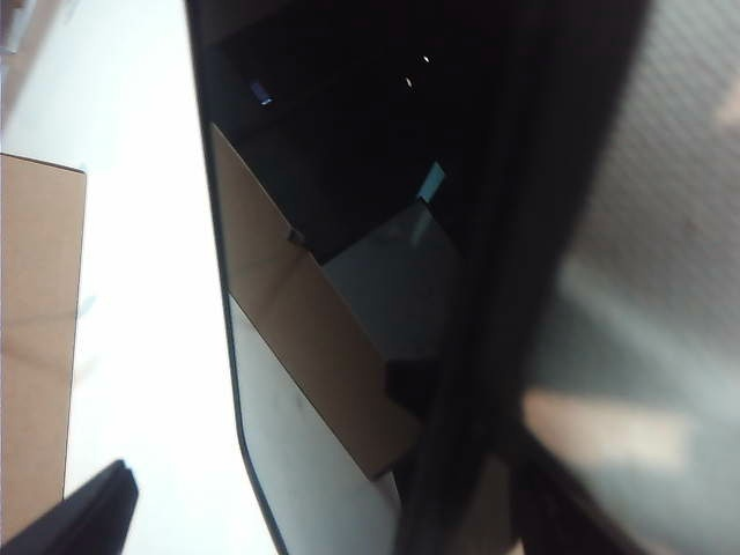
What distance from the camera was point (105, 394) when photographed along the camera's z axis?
29.9 centimetres

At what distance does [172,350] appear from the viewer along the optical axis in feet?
0.789

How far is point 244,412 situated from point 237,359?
0.065 ft

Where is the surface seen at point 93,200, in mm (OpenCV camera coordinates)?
(-195, -52, 364)

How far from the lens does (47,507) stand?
31.8 cm

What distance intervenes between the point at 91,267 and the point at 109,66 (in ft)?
0.475

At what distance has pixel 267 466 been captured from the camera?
0.576 feet

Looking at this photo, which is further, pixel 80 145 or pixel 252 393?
pixel 80 145

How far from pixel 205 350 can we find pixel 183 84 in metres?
0.140

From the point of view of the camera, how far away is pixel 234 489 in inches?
7.40

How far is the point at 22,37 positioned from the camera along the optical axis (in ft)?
2.367

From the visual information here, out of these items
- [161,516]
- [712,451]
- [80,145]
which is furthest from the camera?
[80,145]

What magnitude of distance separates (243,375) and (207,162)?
99 millimetres

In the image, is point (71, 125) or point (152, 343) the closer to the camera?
point (152, 343)

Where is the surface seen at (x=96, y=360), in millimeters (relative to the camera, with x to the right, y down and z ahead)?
(-168, 50, 316)

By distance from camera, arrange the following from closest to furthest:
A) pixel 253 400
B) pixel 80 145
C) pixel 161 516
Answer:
pixel 253 400 < pixel 161 516 < pixel 80 145

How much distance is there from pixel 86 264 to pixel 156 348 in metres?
0.144

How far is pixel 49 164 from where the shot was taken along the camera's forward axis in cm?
37.0

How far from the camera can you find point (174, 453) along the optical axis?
227 mm

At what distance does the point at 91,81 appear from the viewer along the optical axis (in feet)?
1.327

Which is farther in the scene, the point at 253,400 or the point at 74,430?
the point at 74,430

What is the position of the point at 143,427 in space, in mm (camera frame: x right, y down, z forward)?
(-112, 73, 254)

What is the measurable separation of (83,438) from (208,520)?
6.40 inches
